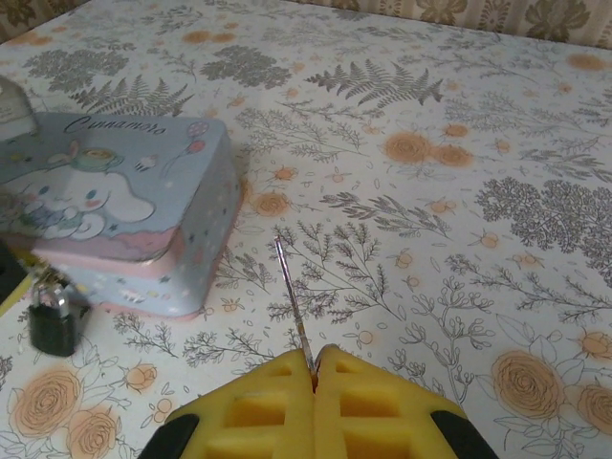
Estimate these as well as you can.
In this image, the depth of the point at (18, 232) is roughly 0.215 meters.
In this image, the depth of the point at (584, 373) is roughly 0.221 meters.
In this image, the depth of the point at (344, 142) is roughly 0.367 meters.
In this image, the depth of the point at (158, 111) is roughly 0.420 meters.
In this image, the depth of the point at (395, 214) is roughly 0.306 meters.
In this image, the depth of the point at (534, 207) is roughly 0.302 meters.
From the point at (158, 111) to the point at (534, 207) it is 0.390 meters.
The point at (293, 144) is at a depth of 0.368 meters.
